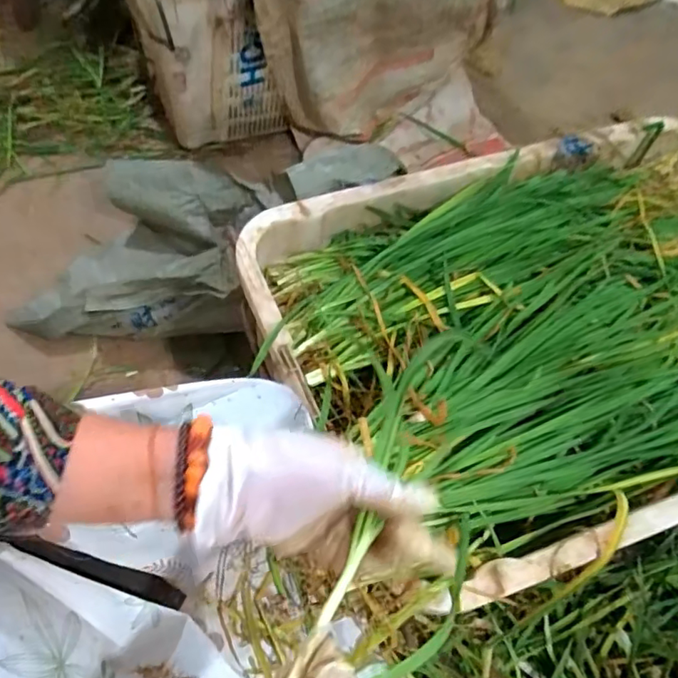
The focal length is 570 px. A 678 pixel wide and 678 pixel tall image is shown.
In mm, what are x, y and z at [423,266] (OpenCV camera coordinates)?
(95, -80, 698)

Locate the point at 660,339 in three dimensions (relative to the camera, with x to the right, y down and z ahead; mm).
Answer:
(350, 7, 681)

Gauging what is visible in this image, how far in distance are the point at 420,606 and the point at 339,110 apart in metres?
1.09

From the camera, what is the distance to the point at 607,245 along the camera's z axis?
74.9 centimetres

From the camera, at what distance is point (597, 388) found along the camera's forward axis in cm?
64.3

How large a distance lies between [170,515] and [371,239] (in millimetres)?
525

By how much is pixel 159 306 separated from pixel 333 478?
701 mm

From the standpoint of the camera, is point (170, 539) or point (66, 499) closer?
point (66, 499)

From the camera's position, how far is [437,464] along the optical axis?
0.53 metres

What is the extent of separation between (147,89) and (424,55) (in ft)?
2.10

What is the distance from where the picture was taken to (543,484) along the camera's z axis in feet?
1.85

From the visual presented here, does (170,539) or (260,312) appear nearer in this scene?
(170,539)

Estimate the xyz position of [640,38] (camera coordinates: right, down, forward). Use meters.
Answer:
(0.807, -0.802, 1.791)

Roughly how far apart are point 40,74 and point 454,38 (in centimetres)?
94.5

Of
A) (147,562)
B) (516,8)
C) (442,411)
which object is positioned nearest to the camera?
(147,562)

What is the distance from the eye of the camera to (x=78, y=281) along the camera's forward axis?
1036 millimetres

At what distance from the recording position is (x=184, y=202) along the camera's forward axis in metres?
1.06

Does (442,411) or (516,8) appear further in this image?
(516,8)

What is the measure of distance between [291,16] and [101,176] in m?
0.48

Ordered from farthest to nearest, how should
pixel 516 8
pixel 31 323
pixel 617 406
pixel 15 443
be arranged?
pixel 516 8 → pixel 31 323 → pixel 617 406 → pixel 15 443

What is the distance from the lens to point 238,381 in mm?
501

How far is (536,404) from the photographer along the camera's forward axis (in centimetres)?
60.8

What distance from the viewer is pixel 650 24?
182.9 cm
